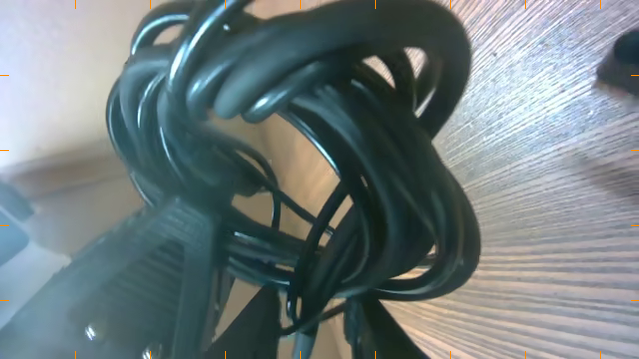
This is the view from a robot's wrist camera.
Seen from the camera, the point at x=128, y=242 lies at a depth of 0.10 meters.
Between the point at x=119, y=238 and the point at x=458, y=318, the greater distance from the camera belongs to the point at x=458, y=318.
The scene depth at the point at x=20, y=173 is 0.82 meters.
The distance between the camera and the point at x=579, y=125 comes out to 0.14 meters.
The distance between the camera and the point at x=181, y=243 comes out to 0.10 meters.
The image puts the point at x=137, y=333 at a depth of 0.11 meters.
